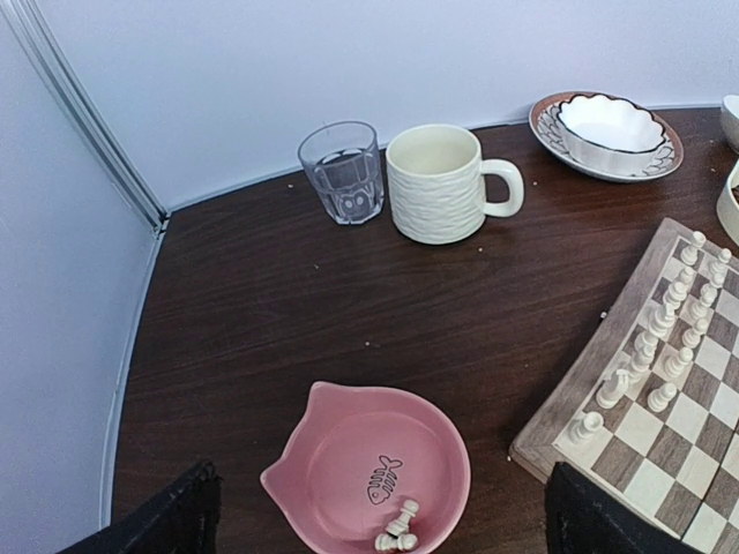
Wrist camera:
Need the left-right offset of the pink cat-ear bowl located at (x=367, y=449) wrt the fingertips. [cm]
left: 1.2
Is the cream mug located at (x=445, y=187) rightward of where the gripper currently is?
Yes
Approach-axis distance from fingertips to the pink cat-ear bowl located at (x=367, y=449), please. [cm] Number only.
13.4
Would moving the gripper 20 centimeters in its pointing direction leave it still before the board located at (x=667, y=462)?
No
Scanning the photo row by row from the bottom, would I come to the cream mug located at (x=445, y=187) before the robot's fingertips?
No
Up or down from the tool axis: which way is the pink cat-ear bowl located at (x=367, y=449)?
down
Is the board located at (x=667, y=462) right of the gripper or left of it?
right
